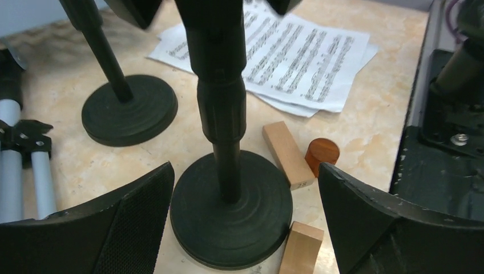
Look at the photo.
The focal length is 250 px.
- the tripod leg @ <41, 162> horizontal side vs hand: Left
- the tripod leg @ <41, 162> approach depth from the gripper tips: 5.1 cm
